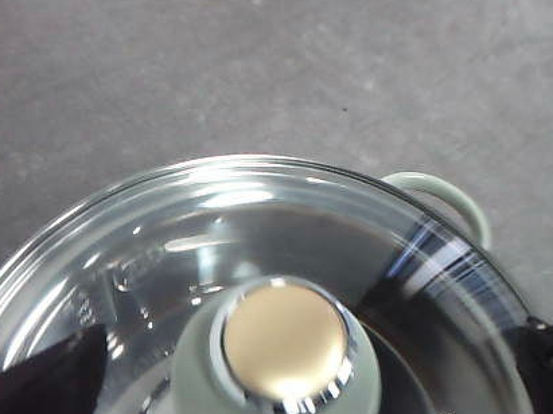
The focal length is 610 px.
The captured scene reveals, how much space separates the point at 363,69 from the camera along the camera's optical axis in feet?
1.845

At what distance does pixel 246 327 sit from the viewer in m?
0.195

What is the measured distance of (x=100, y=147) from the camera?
481 mm

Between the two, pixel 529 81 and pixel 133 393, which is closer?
pixel 133 393

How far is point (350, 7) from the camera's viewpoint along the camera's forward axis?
0.618 m

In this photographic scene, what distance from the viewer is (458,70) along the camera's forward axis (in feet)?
1.876

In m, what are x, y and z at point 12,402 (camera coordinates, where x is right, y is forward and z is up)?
(-0.041, 0.098, -0.030)

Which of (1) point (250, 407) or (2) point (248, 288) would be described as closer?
(1) point (250, 407)

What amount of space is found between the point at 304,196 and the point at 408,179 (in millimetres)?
60

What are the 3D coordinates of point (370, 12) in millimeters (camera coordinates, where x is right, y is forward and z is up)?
(95, 615, 196)

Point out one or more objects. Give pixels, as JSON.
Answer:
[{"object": "domed glass lid", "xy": [240, 339]}]

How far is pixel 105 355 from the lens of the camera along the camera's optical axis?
0.131 m

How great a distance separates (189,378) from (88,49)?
1.355ft

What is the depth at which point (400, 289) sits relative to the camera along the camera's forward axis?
1.022 feet

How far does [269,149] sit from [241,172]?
0.182 metres

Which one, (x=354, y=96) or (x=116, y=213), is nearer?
(x=116, y=213)

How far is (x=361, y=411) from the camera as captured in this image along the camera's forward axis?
0.671ft

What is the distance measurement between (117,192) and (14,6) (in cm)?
36.9
